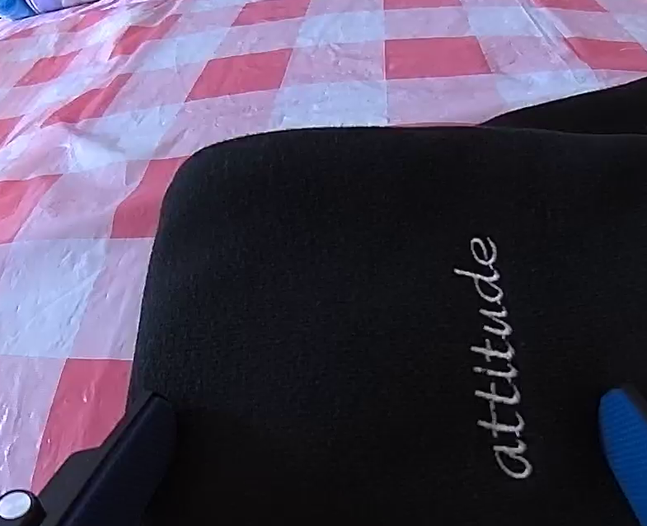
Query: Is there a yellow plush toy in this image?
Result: no
Query: Point <365, 237> vs the black knitted pants @ <473, 373>: is the first one nearer the camera?
Result: no
